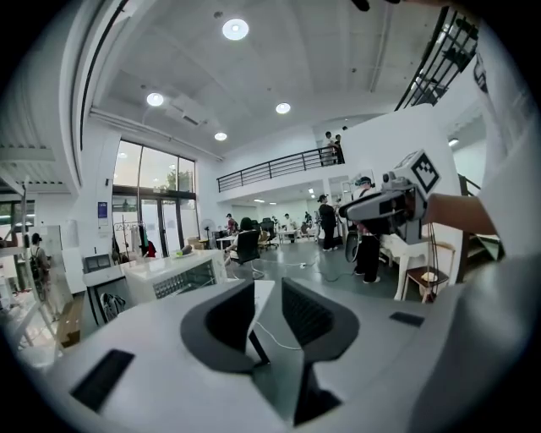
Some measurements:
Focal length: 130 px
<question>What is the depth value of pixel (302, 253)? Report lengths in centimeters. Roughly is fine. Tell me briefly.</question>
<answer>Pixel (302, 253) sits 347 centimeters from the camera.</answer>
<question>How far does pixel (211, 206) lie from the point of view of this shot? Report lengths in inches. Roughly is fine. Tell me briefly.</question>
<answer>The camera sees pixel (211, 206) at a depth of 232 inches.</answer>
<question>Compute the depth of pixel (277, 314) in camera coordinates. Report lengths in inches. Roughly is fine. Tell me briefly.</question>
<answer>The z-distance from the camera to pixel (277, 314) is 50 inches.</answer>
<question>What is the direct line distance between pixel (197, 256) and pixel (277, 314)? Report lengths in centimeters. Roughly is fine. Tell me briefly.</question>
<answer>From pixel (197, 256) to pixel (277, 314) it is 129 centimeters.</answer>
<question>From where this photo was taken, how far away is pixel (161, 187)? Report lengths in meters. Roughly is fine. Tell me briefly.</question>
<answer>In camera coordinates, pixel (161, 187) has a depth of 3.89 meters.</answer>
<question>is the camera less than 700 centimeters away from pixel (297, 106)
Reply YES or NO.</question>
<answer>YES</answer>
